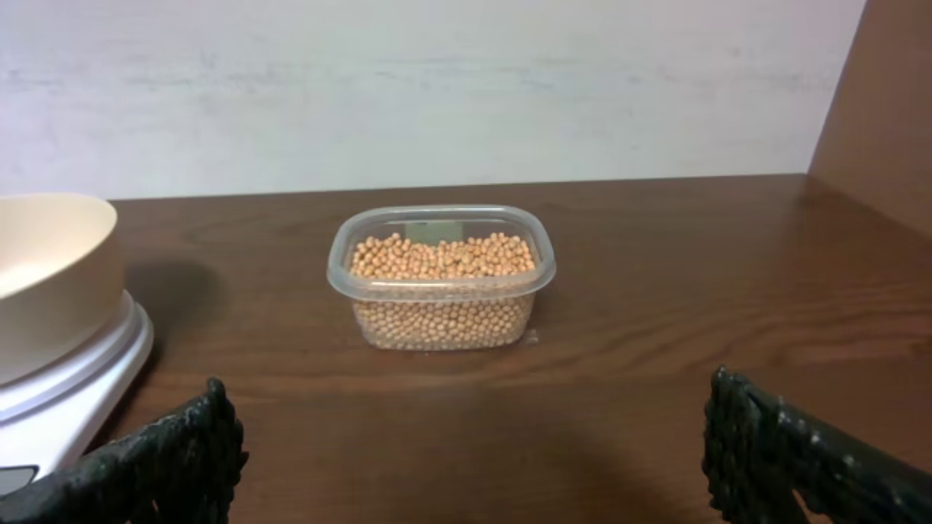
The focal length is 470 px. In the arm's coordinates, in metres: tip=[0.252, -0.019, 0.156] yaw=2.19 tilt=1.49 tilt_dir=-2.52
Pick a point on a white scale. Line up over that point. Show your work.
White scale: at (67, 382)
Spot straight below the gripper: below the picture
Offset right in the picture ≈ -0.239 m
Offset up in the picture ≈ 0.142 m
Picture right, in the arm's axes = (cos(yaw), sin(yaw)) = (cos(2.19), sin(2.19)) = (-0.580, 0.814)
Picture up, in the arm's axes = (-sin(yaw), cos(yaw)) = (-0.814, -0.580)
Move = offset right × picture right + offset up × picture up = -0.239 × (-0.580, 0.814) + 0.142 × (-0.814, -0.580) = (0.023, -0.277) m
Goal = tip + move = (0.252, -0.019) + (0.023, -0.277) = (0.275, -0.296) m
Distance to move = √(0.023² + (-0.277)²) = 0.278 m
Lined up already (within 0.02 m)? 0.278 ≥ 0.02, so no
